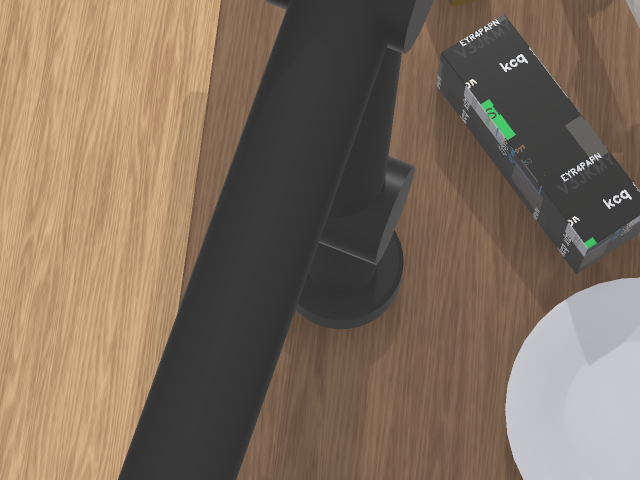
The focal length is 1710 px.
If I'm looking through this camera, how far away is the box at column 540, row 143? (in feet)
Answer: 4.6
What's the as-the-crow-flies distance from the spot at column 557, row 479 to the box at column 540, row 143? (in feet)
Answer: 0.9
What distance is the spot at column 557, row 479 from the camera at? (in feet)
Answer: 4.5
